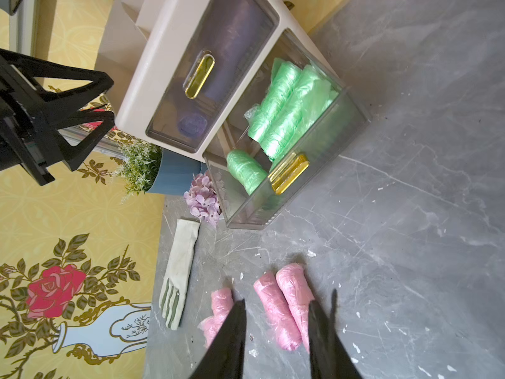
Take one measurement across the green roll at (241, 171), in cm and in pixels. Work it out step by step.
Real size ≈ 3.6 cm
Opposite edges: (234, 178), (255, 160)
Size in the image = √((255 - 234)² + (178 - 160)²) = 28 px
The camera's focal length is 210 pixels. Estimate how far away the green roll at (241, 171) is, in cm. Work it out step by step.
Distance from the camera = focal length × real size / size in the image = 210 × 3.6 / 28 = 27.0 cm
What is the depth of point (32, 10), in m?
0.394
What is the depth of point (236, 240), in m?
0.456
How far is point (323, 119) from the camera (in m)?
0.192
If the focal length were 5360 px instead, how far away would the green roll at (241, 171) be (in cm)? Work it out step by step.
Distance from the camera = focal length × real size / size in the image = 5360 × 3.6 / 28 = 689.1 cm
